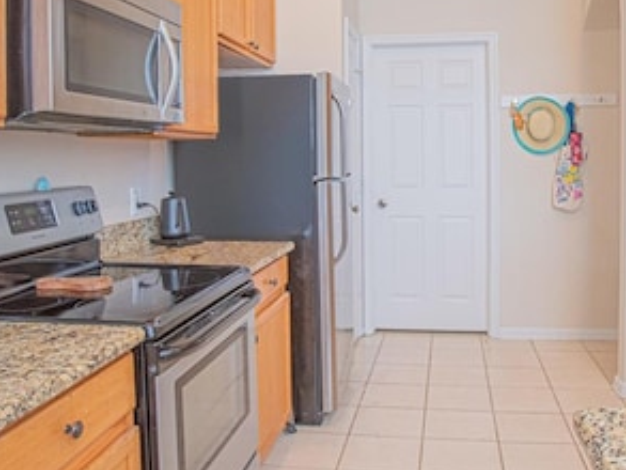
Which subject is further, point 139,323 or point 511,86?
point 511,86

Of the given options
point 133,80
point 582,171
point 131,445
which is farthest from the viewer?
point 582,171

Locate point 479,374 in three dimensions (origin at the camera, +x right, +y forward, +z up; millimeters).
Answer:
(978, 3535, -798)

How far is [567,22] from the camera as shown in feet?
12.6

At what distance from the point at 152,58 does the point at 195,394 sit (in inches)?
38.6

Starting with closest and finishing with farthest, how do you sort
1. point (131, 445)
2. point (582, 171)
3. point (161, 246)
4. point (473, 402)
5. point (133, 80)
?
point (131, 445) < point (133, 80) < point (161, 246) < point (473, 402) < point (582, 171)

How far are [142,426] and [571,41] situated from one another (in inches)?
142

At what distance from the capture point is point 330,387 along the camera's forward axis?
2962mm

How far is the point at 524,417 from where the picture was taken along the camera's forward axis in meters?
2.94

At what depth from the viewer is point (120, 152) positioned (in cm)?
254

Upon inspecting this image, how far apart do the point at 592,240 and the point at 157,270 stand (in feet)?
10.0

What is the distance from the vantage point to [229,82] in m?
2.79

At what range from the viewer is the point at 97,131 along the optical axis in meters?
1.98

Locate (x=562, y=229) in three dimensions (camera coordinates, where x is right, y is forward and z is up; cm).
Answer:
(171, 402, 4)

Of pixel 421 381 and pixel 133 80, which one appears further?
pixel 421 381

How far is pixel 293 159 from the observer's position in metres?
2.74

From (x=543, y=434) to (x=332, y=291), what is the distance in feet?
3.78

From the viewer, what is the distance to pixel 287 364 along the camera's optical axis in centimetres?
276

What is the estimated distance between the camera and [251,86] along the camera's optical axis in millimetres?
2764

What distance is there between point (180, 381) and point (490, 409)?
1.98 meters

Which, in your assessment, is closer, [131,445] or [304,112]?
[131,445]

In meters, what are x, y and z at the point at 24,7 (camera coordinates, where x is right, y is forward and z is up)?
(-0.65, 1.40, 0.52)

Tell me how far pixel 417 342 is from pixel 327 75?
2136 mm
